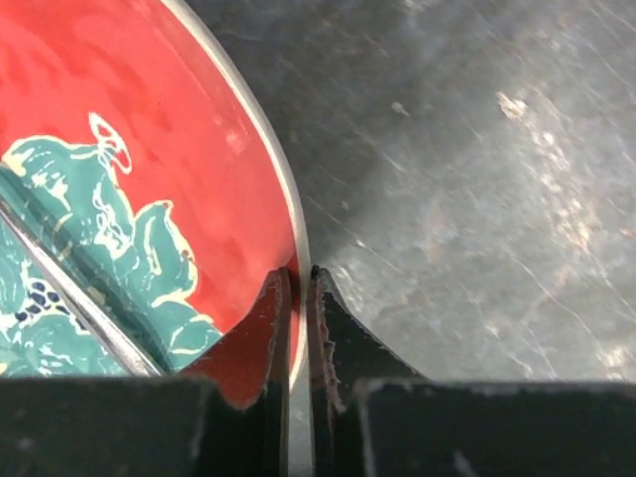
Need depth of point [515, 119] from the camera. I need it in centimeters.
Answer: 16.9cm
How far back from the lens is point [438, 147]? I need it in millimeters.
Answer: 178mm
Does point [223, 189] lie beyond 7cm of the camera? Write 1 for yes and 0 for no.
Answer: 1
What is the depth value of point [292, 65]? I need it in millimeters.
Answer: 177mm
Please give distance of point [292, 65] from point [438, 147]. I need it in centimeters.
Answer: 5.5cm
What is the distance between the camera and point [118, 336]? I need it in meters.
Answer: 0.208m
